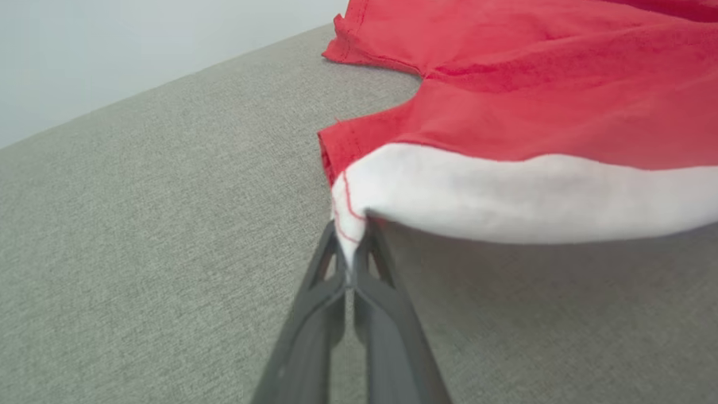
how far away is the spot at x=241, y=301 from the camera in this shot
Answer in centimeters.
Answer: 17.6 centimeters.
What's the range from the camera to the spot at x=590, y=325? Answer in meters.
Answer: 0.157 meters.
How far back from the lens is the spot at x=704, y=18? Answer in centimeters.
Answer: 28.1 centimeters.
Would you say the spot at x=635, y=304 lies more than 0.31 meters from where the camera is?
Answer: No.
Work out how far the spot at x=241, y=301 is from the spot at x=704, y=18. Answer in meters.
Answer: 0.368 meters.
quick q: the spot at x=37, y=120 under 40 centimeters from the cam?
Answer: No.
